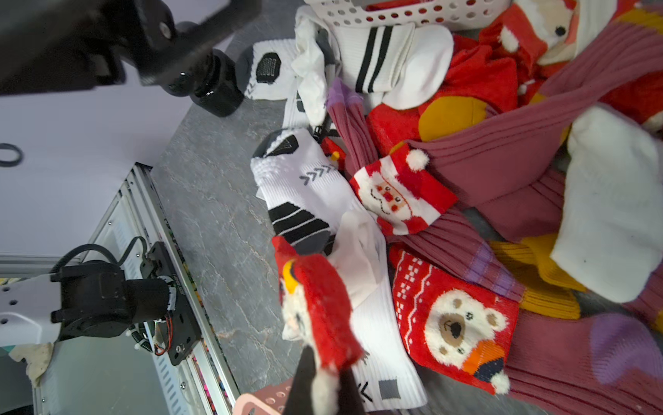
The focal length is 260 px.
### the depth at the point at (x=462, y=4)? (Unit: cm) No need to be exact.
25

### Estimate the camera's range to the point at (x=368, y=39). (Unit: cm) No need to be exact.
31

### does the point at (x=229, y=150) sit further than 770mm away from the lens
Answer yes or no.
no

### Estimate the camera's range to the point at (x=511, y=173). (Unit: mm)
225

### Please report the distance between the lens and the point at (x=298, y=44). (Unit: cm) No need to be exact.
34

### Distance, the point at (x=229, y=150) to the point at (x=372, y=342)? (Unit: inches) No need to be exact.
14

